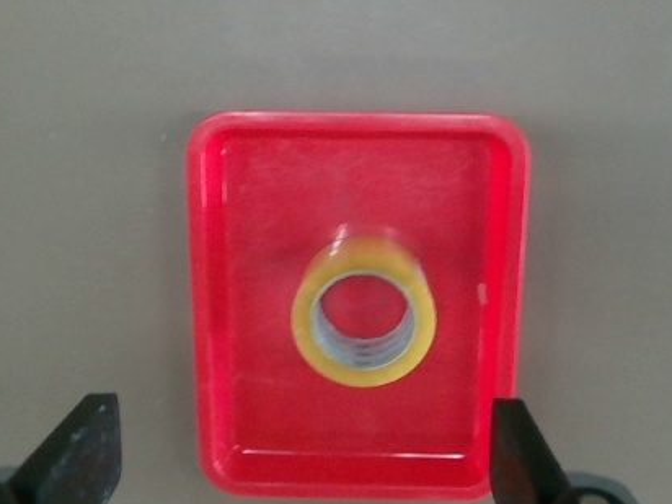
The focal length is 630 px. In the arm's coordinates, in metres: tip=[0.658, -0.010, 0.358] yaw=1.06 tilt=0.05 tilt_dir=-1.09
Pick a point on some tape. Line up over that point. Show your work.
Tape: pixel (354, 361)
Going straight down, the gripper lands at: (347, 187)
Error right in the picture ≈ 0.004 m
Error up in the picture ≈ -0.136 m
Picture right, in the arm's axes = (cos(yaw), sin(yaw)) = (cos(1.06), sin(1.06)) = (0.489, 0.872)
Picture up, in the arm's axes = (-sin(yaw), cos(yaw)) = (-0.872, 0.489)
Move = error right * picture right + error up * picture up = 0.004 * (0.489, 0.872) + (-0.136) * (-0.872, 0.489) = (0.121, -0.063) m
New position = tip + move = (0.658, -0.010) + (0.121, -0.063) = (0.779, -0.073) m
Length of the move = sqrt(0.121^2 + (-0.063)^2) = 0.136 m
Lined up before the move (within 0.02 m)? 0.136 >= 0.02, so no
